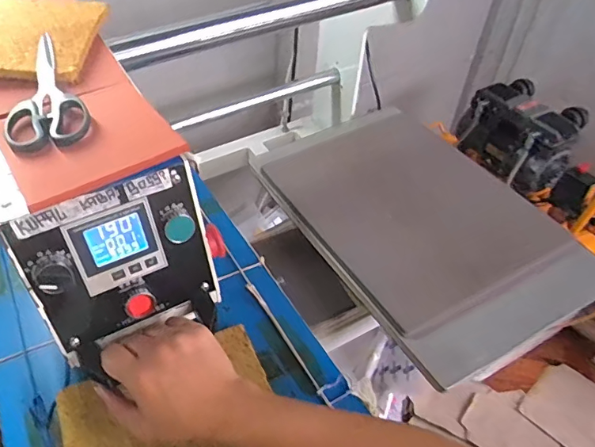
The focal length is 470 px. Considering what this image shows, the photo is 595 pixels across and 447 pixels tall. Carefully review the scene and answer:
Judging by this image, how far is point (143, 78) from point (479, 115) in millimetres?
980

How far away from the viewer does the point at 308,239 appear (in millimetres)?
904

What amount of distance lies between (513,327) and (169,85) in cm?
108.0

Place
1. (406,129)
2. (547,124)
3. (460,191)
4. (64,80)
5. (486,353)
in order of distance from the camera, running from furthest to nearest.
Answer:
1. (547,124)
2. (406,129)
3. (460,191)
4. (486,353)
5. (64,80)

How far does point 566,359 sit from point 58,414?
1.751 m

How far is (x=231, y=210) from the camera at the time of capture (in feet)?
5.367

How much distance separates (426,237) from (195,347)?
0.595 meters

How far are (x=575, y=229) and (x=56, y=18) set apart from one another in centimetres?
136.3

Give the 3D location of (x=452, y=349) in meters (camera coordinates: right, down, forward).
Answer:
(0.233, 0.191, 0.727)

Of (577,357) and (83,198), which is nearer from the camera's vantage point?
(83,198)

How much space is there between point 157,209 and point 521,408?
1616mm

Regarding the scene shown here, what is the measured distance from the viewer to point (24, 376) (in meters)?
0.584

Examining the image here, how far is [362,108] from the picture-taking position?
161.8 cm

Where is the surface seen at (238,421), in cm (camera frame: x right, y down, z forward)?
(-5.0, 16.7, 38.8)

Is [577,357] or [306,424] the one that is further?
[577,357]

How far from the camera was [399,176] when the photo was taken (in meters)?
1.029

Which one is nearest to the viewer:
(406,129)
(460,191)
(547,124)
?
(460,191)

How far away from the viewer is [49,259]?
36.2 cm

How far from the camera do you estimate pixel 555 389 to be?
167.1 cm

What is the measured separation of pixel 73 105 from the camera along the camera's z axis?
41.6cm

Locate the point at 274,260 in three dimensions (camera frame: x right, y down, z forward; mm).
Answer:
(-49, 76, 957)

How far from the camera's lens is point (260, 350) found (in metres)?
0.630

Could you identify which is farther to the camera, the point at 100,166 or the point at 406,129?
the point at 406,129
